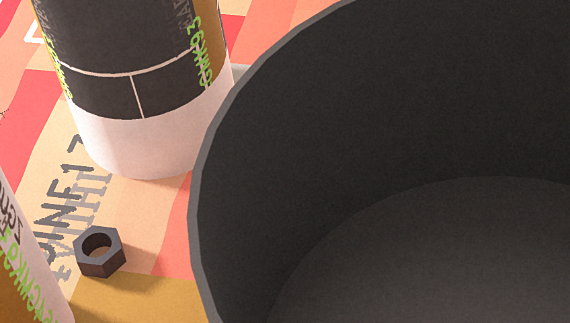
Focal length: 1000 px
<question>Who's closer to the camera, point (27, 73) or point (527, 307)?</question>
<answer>point (527, 307)</answer>
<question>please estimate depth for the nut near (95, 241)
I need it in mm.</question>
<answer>around 427 mm</answer>
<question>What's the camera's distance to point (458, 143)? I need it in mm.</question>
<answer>around 414 mm</answer>
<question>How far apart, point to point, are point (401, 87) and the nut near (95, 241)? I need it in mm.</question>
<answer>around 147 mm</answer>
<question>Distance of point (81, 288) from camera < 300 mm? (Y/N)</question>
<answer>N</answer>
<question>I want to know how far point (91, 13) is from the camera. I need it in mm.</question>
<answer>around 378 mm</answer>
